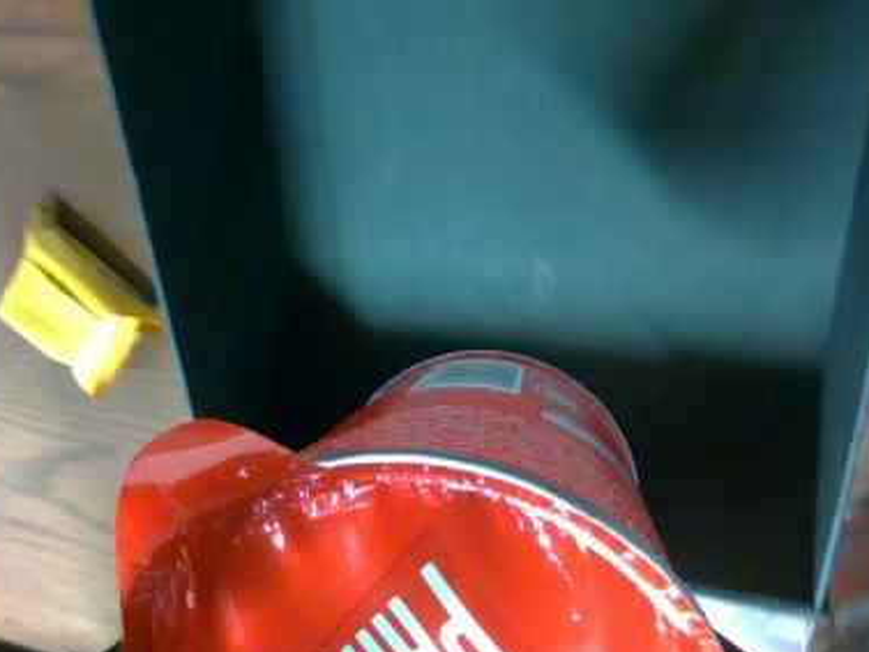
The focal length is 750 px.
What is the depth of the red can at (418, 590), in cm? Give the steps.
Real size ~ 5.8 cm
Opposite edges: (123, 590), (685, 590)
Apparent size = 685 - 123 = 562 px
Depth = focal length * real size / apparent size = 750 * 5.8 / 562 = 7.7 cm
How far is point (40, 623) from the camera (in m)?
0.539
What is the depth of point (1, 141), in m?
0.332
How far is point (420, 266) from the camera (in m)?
0.278
